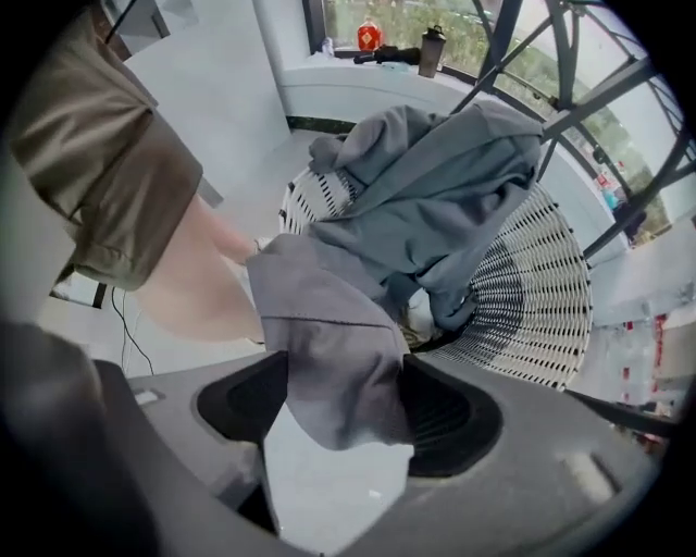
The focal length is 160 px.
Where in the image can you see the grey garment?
(423, 197)

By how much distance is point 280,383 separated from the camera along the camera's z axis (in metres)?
0.073

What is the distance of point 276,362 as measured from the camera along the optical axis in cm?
7.1

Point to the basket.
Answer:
(534, 293)
